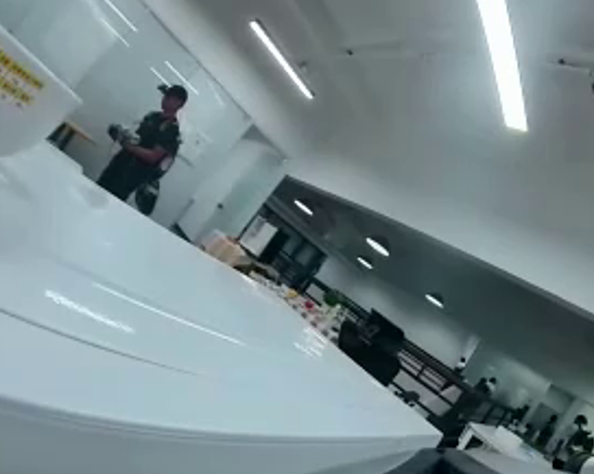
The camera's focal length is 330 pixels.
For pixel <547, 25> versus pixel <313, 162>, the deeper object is pixel <313, 162>.
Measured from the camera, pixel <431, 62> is 3.22 m away.
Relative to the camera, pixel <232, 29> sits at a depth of 4.56 m.
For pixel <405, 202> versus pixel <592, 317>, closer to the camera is pixel <592, 317>.
